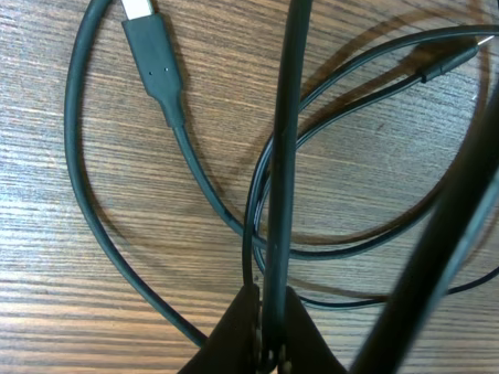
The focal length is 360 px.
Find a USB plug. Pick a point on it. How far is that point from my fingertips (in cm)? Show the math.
Where the fingertips would meet: at (268, 303), depth ≈ 9.5 cm
USB plug: at (145, 27), depth ≈ 10.6 cm
Forward = object depth - fingertip depth = 10.6 - 9.5 = 1.1 cm
Right of the fingertips ≈ -3.7 cm
Down from the fingertips ≈ -7.8 cm
Total distance = √(forward² + right² + down²) = √(1.1² + (-3.7)² + (-7.8)²) = 8.7 cm
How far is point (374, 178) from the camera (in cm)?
15.4
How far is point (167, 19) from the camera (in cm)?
11.0
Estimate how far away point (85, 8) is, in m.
0.104
